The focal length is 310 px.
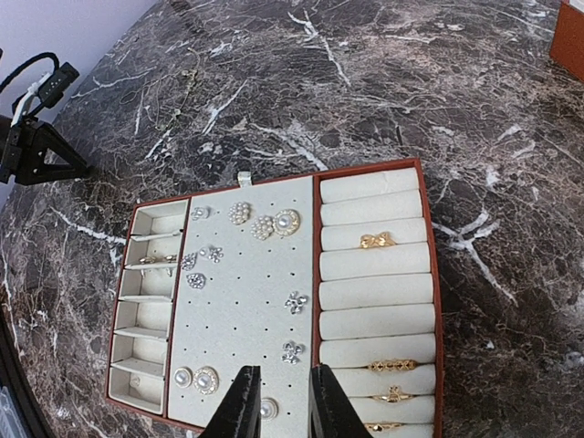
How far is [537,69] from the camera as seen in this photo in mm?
175

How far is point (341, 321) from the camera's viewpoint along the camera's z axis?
14.4 centimetres

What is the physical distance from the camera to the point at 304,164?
0.715 feet

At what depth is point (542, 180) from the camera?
0.488 feet

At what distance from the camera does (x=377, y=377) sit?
0.421ft

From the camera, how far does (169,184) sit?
264mm

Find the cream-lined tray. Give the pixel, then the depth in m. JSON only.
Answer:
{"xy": [247, 302], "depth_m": 0.166}

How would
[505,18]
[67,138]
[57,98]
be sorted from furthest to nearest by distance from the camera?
[67,138]
[57,98]
[505,18]

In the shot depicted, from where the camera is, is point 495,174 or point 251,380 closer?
point 251,380

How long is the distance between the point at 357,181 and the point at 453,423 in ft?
0.47

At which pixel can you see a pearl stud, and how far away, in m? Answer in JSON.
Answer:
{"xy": [269, 407], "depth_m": 0.136}

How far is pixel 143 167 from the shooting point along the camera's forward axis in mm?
290

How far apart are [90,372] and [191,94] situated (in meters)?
0.29

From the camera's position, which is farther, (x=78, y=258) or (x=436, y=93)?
(x=78, y=258)

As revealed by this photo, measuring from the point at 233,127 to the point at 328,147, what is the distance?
0.09 meters

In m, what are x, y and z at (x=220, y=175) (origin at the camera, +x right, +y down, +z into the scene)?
(-0.050, -0.035, 0.244)

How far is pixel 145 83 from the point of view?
373mm

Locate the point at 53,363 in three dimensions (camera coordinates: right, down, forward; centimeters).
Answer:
(-23.5, 14.7, 23.7)

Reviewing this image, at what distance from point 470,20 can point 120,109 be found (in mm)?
429
